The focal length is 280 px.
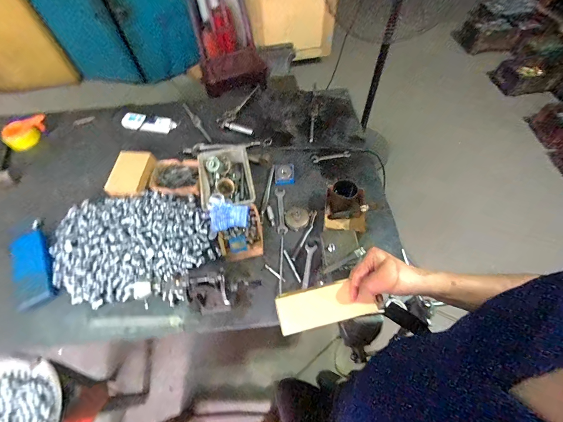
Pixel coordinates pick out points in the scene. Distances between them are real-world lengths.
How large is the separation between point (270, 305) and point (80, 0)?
95.84 inches

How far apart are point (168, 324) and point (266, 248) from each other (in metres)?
0.343

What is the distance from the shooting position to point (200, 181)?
954 millimetres

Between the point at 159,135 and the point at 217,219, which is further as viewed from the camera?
the point at 159,135

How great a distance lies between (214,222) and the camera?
86.1cm

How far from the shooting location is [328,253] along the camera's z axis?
73.0 centimetres

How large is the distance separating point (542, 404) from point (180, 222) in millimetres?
869

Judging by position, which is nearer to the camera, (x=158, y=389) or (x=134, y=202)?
(x=134, y=202)

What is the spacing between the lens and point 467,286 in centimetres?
38.9

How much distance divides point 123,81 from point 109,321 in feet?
7.385

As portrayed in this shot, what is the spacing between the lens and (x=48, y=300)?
2.571 feet

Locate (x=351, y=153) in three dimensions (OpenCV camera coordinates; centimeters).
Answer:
(26.4, -21.7, 103.5)

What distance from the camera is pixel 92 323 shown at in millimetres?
761

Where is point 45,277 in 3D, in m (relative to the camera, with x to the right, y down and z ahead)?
(-0.695, 0.197, 0.809)

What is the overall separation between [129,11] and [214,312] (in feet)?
7.364

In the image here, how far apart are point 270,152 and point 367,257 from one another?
2.338 ft

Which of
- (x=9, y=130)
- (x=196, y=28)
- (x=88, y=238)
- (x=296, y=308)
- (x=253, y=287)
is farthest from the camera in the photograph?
(x=196, y=28)

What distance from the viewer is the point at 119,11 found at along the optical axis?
1924mm

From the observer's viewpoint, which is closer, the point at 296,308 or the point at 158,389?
the point at 296,308

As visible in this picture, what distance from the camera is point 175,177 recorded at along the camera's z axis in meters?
0.991

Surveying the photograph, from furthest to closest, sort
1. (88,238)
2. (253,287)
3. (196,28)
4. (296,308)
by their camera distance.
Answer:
(196,28)
(88,238)
(253,287)
(296,308)

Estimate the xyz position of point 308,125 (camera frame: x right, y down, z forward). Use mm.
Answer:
(110, -350, 1125)

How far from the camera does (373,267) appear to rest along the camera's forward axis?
0.406 meters
